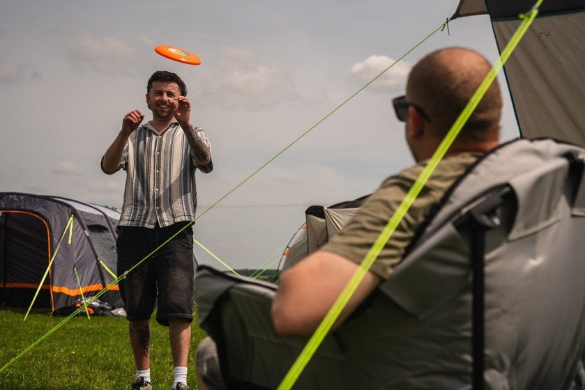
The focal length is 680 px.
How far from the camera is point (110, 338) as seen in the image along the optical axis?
728cm

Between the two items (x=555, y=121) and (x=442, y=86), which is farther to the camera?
(x=555, y=121)

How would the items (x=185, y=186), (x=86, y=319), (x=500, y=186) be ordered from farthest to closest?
(x=86, y=319)
(x=185, y=186)
(x=500, y=186)

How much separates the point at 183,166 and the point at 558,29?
2.62 meters

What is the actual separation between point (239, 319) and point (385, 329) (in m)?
0.44

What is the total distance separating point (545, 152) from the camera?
155 cm

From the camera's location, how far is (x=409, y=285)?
1.41 metres

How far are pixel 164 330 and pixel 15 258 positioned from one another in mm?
3537

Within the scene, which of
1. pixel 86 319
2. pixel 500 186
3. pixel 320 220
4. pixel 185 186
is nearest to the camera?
pixel 500 186

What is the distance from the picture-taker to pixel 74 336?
7.41m

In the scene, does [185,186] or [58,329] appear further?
[58,329]

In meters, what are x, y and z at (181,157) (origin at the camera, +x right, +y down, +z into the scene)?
(-0.69, -0.23, 4.27)

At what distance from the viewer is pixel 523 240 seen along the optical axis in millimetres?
1449

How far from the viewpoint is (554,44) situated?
456cm

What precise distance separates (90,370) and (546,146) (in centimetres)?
440

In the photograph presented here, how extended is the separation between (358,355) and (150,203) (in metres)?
2.85

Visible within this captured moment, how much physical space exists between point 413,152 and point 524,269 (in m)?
0.42

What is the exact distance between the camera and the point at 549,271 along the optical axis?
1489 mm

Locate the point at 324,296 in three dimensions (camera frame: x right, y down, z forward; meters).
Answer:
(0.07, 0.21, 1.41)

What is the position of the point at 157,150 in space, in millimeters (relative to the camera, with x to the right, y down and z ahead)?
(-843, -282, 4276)

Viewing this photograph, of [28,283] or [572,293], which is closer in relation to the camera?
[572,293]

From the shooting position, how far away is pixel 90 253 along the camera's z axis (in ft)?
34.5

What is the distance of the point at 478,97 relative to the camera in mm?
1551
